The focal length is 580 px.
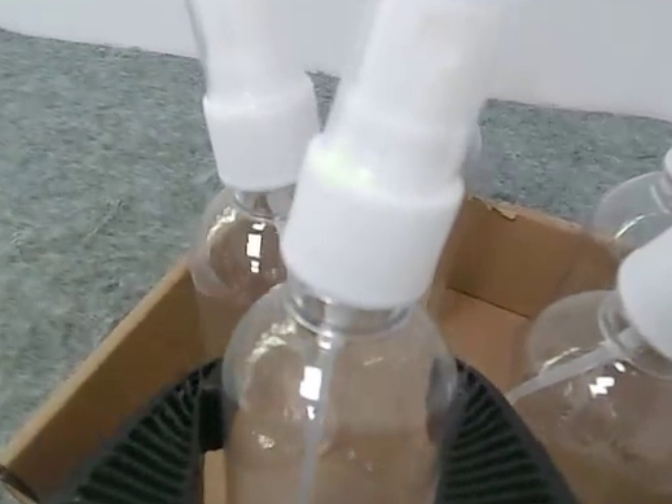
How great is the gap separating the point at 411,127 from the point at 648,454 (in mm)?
98

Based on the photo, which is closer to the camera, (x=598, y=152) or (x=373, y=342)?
(x=373, y=342)

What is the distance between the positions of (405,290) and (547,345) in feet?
0.225

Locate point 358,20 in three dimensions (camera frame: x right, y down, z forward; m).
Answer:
(0.013, -0.141, 0.358)

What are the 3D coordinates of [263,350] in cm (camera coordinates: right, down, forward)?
(-1.2, 1.7, 9.9)

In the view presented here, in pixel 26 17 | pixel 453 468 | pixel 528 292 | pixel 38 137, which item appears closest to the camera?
pixel 453 468

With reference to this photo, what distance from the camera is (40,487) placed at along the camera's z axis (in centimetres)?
14.8

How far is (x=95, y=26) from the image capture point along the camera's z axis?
1.290 feet

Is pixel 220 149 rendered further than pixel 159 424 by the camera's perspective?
Yes

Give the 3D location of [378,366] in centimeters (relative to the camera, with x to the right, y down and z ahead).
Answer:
(0.7, 1.8, 9.4)

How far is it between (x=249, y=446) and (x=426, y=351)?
0.036 metres

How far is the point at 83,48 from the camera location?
390 millimetres

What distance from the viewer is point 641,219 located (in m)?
0.156

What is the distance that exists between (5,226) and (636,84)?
35.2 centimetres

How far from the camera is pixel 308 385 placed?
95mm

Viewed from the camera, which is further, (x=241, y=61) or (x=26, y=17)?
(x=26, y=17)

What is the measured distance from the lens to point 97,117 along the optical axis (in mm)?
334

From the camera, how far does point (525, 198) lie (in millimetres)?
303

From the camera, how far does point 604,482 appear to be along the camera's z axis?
134mm

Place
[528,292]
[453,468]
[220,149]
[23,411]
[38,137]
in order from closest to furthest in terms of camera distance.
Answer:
[453,468], [220,149], [23,411], [528,292], [38,137]

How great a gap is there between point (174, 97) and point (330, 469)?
0.301 meters

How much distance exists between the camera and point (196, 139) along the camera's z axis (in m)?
0.325

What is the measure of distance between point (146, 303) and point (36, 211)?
0.452 feet
